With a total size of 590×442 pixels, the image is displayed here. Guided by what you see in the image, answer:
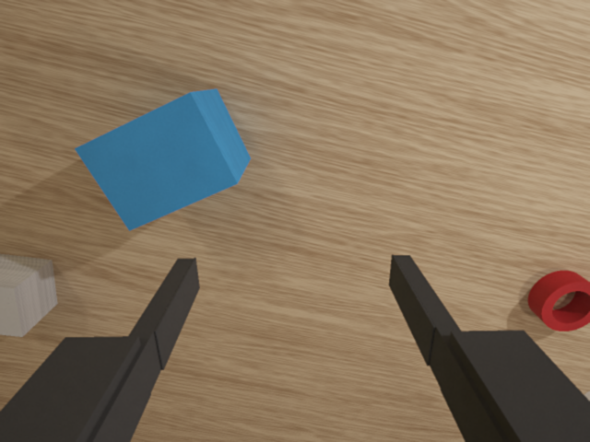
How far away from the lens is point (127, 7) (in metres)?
0.229

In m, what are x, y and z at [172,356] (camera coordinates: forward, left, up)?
(0.335, 0.115, -0.128)

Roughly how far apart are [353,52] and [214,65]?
0.310ft

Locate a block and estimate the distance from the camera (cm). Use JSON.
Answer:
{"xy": [168, 157], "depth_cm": 19.5}

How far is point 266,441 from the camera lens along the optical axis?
37.8 centimetres

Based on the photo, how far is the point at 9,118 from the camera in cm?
25.4

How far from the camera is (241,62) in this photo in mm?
241

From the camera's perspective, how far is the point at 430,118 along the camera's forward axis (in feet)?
0.837

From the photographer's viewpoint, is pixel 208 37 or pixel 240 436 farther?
pixel 240 436

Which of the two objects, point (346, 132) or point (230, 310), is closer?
point (346, 132)

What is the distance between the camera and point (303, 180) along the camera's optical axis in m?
0.272

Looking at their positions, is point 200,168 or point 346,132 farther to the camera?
point 346,132

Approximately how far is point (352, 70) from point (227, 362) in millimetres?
275

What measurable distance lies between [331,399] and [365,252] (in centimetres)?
16.5

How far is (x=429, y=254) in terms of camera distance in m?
0.296

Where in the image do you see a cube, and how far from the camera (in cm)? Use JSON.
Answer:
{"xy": [25, 293], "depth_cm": 26.8}

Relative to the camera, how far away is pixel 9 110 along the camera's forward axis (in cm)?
25.2

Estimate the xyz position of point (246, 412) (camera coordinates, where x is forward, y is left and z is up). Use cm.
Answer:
(36.2, 4.9, -19.4)

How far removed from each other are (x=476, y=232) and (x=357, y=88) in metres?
0.151
